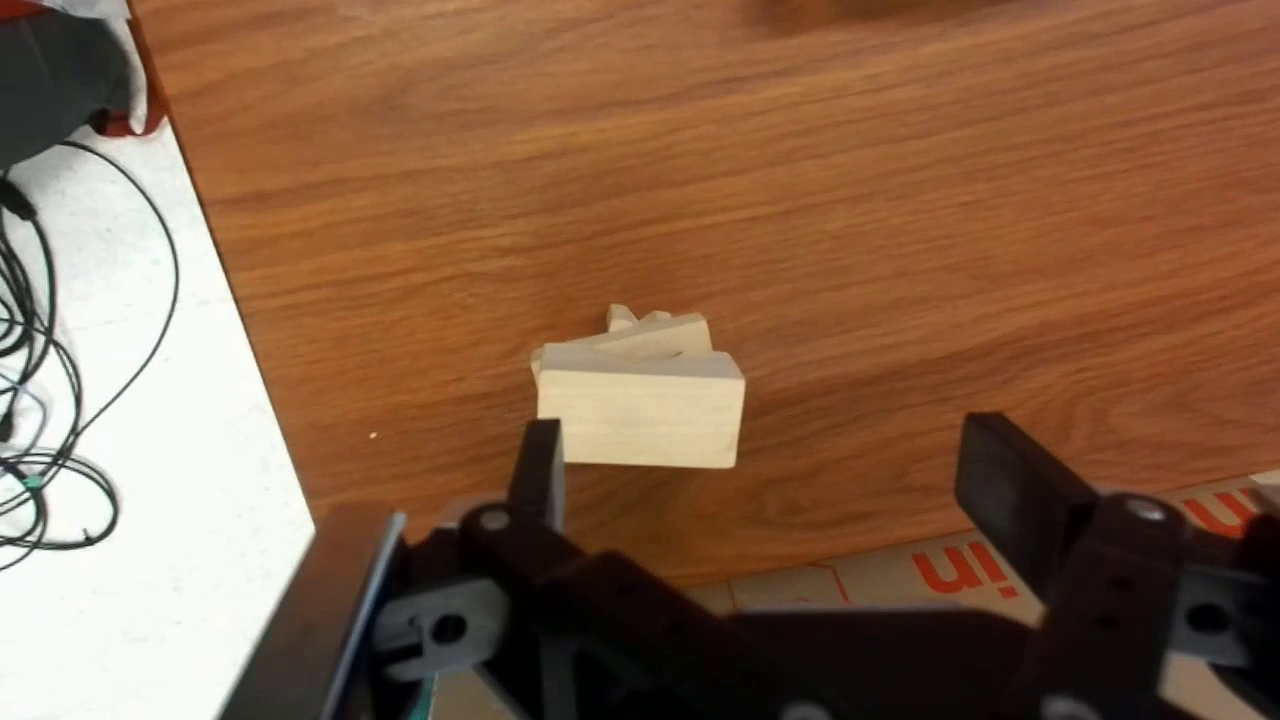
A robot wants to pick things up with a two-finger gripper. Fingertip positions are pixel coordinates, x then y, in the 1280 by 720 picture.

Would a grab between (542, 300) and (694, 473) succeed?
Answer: Yes

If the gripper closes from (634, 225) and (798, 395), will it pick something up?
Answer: No

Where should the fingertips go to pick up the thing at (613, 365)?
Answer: [[510, 344], [744, 441]]

